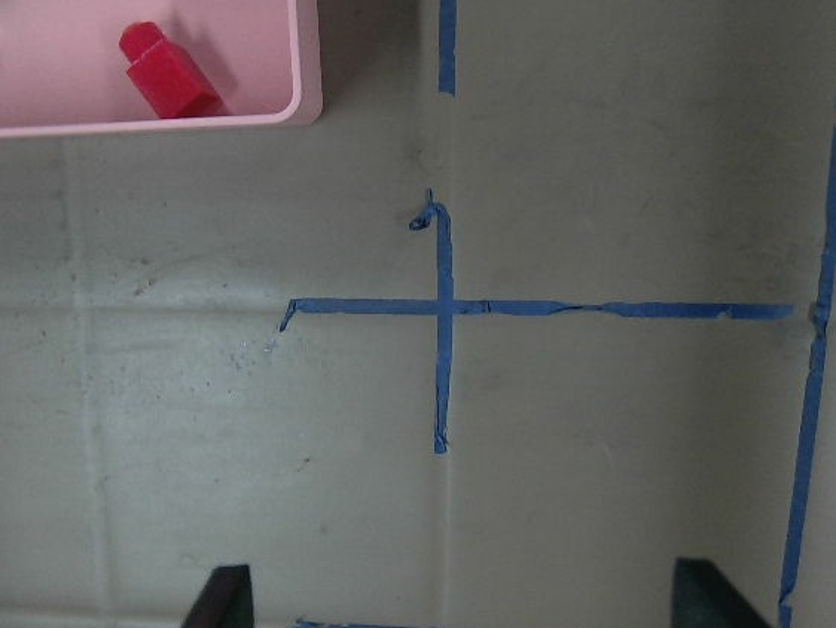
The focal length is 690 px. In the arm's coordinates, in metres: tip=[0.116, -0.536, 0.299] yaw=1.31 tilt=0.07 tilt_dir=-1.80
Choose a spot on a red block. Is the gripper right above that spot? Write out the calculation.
Red block: pixel (164, 75)
Spot straight below the gripper: (460, 363)
Offset right in the image ≈ -0.172 m
Offset up in the image ≈ 0.182 m
Image right, in the arm's axes = (cos(yaw), sin(yaw)) = (cos(1.31), sin(1.31)) = (0.258, 0.966)
Image up, in the arm's axes = (-sin(yaw), cos(yaw)) = (-0.966, 0.258)
Move = offset right * image right + offset up * image up = -0.172 * (0.258, 0.966) + 0.182 * (-0.966, 0.258) = (-0.220, -0.119) m
Goal = tip + move = (0.116, -0.536) + (-0.220, -0.119) = (-0.104, -0.655) m
Length of the move = sqrt((-0.220)^2 + (-0.119)^2) = 0.250 m
Lined up (within 0.02 m)? 0.250 >= 0.02, so no
